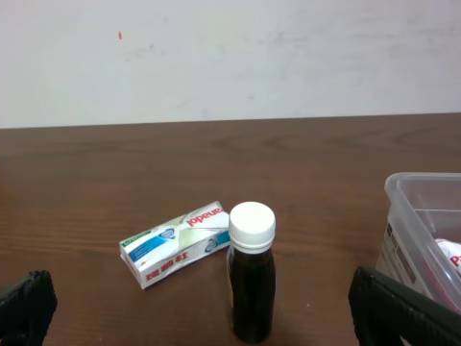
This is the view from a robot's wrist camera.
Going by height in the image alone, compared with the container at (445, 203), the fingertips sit lower.
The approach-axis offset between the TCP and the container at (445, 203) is 14.3 centimetres.
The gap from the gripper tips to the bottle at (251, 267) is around 11.4 centimetres.
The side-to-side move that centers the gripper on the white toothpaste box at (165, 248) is 2.6 centimetres to the left.
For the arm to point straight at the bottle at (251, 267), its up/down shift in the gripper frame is 7.0 centimetres down.
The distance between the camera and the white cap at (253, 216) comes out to 19.7 centimetres.
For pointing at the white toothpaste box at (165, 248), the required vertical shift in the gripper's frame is down.
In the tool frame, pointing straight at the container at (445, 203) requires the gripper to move down.
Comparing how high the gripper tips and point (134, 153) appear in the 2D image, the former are lower.
